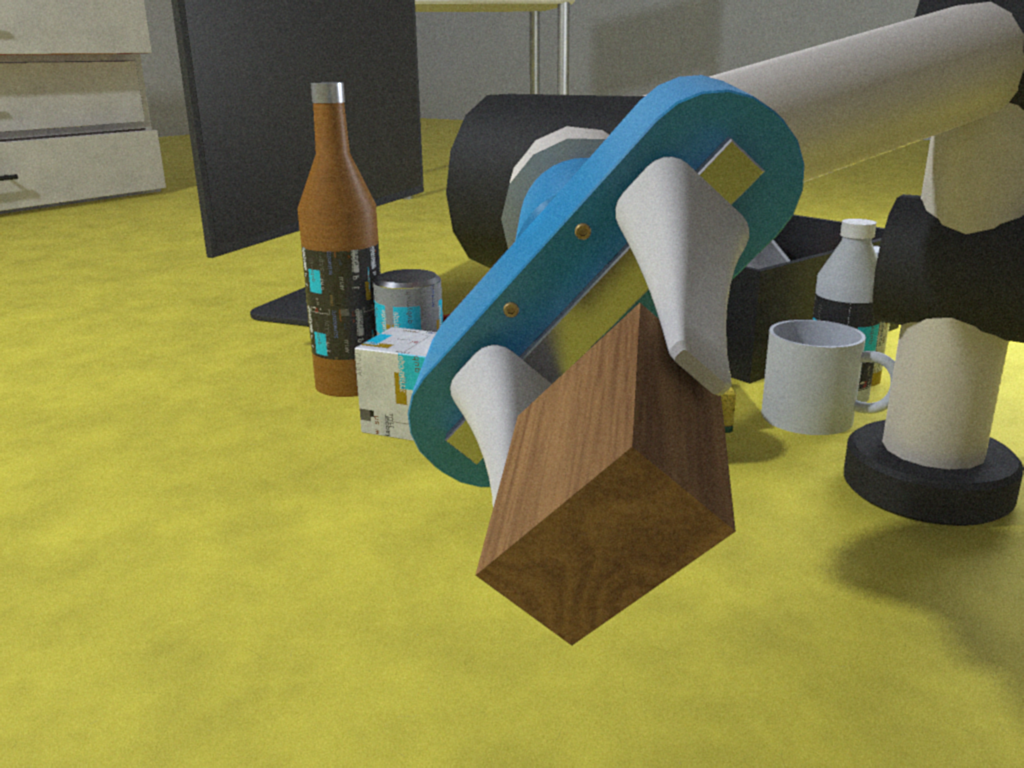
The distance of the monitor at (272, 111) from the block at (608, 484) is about 96.7 centimetres.
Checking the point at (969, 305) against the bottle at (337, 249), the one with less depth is the point at (969, 305).
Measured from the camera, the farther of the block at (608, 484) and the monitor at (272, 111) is the monitor.
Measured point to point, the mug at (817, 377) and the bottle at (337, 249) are 45.8 centimetres apart.
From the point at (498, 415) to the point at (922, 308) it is 47.3 centimetres.
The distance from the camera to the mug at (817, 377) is 76.2 centimetres.
